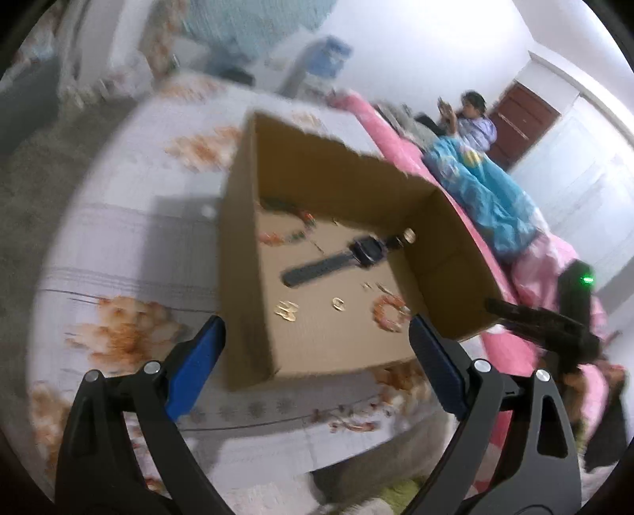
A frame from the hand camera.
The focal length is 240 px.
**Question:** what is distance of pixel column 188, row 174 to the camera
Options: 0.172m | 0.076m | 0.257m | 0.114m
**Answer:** 0.257m

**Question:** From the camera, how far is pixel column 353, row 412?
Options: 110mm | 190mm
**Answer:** 190mm

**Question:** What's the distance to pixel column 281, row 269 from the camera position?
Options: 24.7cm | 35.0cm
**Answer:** 24.7cm

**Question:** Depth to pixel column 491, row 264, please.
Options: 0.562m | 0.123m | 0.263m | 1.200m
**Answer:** 0.562m

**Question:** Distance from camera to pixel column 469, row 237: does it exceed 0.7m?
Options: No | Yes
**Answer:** No

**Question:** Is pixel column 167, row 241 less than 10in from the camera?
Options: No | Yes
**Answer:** Yes

